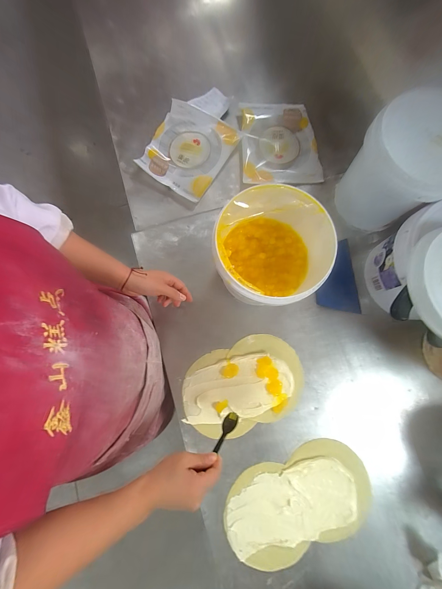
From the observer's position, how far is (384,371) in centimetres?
49.6

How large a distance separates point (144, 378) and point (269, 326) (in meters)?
0.283

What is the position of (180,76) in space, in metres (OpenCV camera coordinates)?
(-0.108, -0.582, 0.604)

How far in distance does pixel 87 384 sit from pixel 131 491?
0.575 ft

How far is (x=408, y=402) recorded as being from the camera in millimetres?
484

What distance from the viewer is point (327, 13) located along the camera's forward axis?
1.486 ft

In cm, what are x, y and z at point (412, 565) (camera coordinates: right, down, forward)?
(35.8, 50.7, 42.4)

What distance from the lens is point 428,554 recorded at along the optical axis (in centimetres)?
42.4

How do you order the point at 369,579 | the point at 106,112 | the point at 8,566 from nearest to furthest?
the point at 8,566 → the point at 369,579 → the point at 106,112

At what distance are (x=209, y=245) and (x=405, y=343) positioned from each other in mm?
494

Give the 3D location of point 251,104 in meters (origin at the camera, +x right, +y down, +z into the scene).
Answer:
(0.075, -0.463, 0.554)

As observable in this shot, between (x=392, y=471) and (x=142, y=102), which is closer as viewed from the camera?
(x=392, y=471)

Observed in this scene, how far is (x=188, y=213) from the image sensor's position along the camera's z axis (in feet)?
1.866

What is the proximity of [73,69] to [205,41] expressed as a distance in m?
1.419

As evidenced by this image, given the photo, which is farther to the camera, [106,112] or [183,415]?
[106,112]

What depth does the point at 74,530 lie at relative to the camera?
0.941 feet

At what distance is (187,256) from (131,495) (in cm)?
43.5

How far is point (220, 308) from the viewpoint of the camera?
523 mm

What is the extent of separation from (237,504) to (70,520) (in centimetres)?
30.4

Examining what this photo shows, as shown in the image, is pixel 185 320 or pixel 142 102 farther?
pixel 142 102

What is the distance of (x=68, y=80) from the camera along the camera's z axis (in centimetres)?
143.9

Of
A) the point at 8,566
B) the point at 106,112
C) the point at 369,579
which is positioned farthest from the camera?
the point at 106,112

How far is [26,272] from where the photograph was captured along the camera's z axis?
20.9 cm
